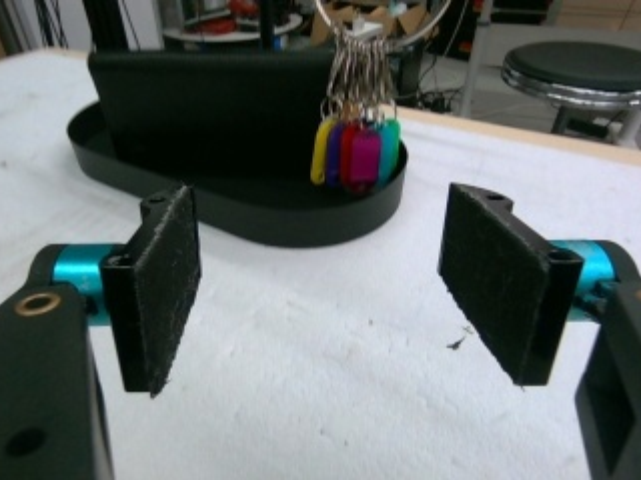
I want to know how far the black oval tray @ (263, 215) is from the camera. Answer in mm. Depth: 263 millimeters.
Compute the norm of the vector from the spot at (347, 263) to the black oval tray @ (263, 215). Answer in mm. That's roughly 59 millimeters.
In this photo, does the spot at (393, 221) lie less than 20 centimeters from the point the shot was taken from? No
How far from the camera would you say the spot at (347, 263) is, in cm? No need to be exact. Around 27 centimeters.
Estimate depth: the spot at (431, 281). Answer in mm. Roughly 257 millimeters from the viewpoint.
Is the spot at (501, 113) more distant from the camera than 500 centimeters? No
